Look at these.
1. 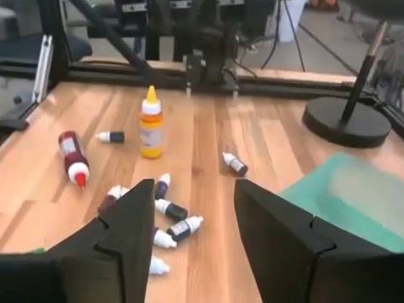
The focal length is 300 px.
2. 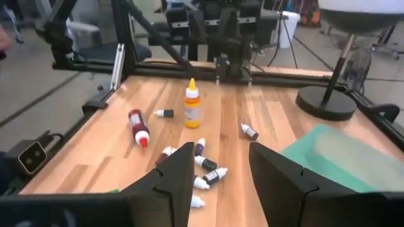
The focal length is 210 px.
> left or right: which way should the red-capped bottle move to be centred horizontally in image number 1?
Right.
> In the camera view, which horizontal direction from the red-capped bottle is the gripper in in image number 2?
Right.
